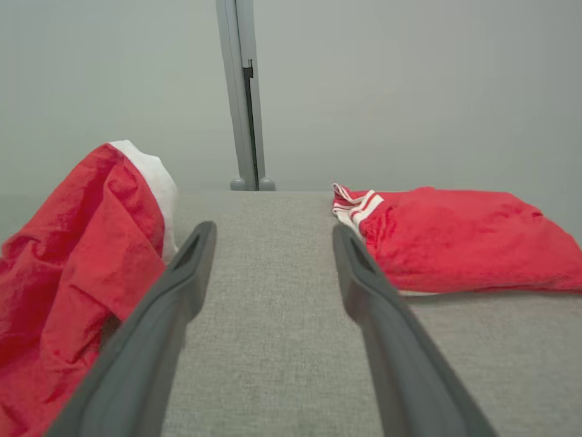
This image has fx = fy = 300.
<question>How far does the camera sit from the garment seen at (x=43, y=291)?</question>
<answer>19.8cm</answer>
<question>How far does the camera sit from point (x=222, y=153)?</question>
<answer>68.1cm</answer>
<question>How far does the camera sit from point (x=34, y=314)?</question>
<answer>19.6cm</answer>
